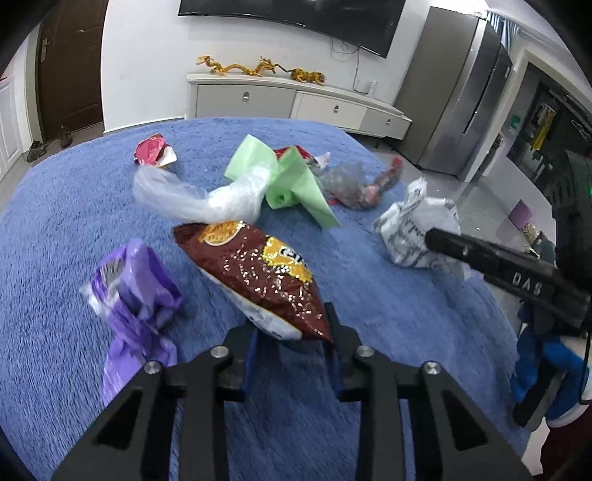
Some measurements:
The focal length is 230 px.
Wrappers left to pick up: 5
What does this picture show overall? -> A gripper holds up a crumpled packet while other wrappers and bags lie around it, with a second gripper at the right and a room behind.
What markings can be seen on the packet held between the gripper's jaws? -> It has yellow lettering and pale speckles on a dark background.
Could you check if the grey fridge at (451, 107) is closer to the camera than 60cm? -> No.
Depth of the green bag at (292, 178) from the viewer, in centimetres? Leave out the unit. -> 16.8
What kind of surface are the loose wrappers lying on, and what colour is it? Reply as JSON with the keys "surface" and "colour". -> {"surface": "fuzzy fabric covering", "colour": "blue"}
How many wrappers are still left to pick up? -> 5 wrappers
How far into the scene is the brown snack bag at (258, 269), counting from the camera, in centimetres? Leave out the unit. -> 10.2
